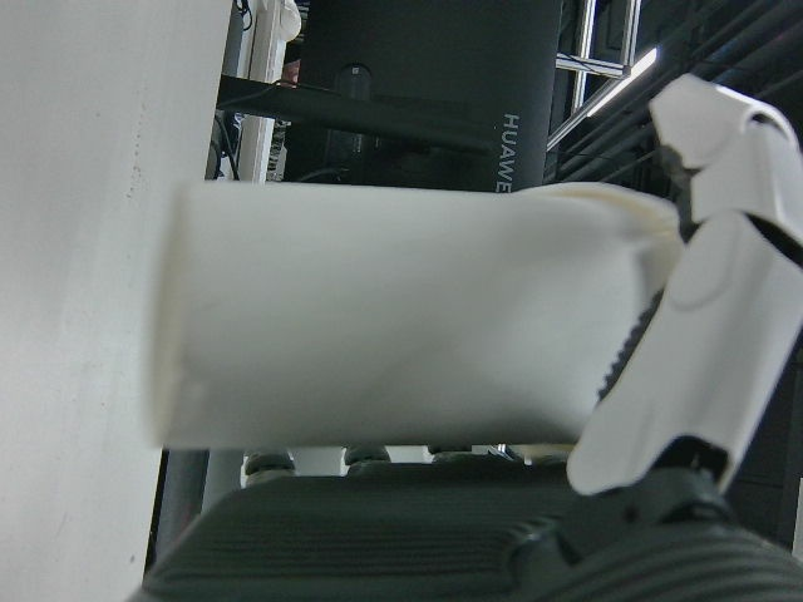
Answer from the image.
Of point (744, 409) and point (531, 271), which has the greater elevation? Point (744, 409) is higher.
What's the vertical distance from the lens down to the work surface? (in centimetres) It's 13.9 cm up.
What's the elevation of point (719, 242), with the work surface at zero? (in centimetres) It's 19.3 cm up.
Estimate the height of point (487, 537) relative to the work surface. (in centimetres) Its height is 16.3 cm.
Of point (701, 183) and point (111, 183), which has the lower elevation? Point (111, 183) is lower.
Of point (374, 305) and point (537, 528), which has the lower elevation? It's point (374, 305).
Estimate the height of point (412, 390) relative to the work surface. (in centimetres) Its height is 15.0 cm.
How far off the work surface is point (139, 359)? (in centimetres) It's 0.0 cm up.
